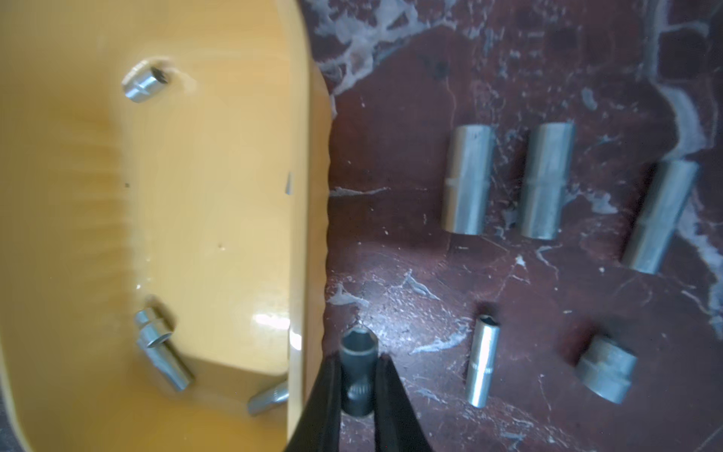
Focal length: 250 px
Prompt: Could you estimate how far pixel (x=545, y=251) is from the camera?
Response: Approximately 13.1cm.

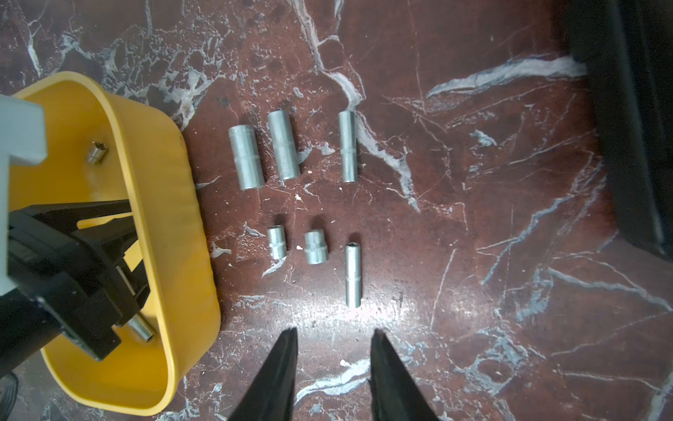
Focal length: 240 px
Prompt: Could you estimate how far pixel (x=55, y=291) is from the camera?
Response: Approximately 12.3cm.

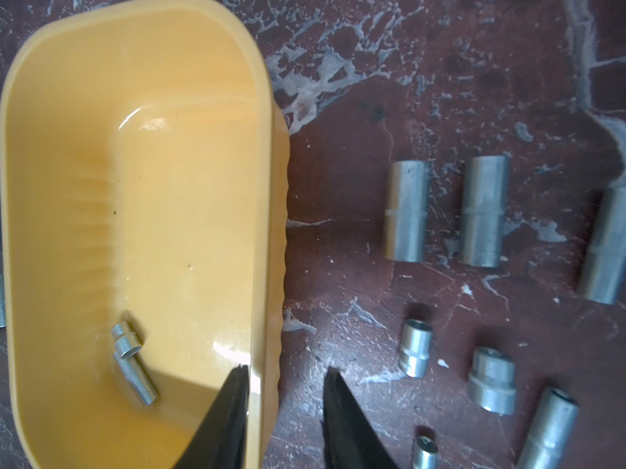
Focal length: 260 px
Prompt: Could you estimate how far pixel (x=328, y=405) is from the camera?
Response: Approximately 8.4cm.

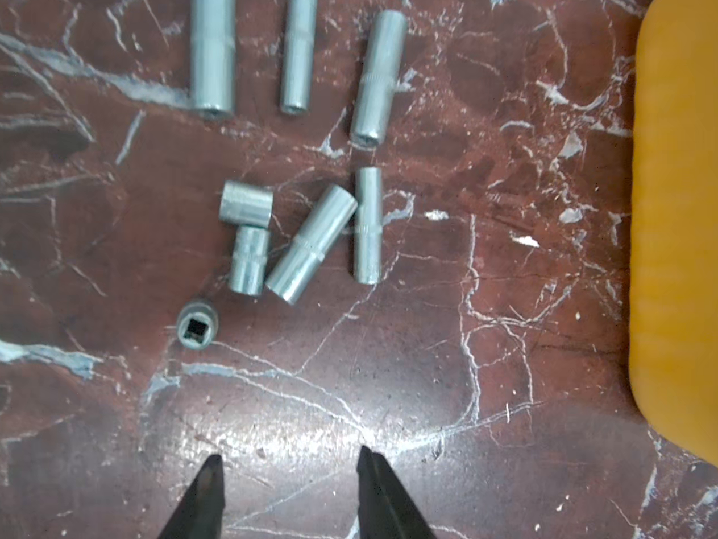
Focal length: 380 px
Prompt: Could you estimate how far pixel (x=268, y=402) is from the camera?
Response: Approximately 16.2cm.

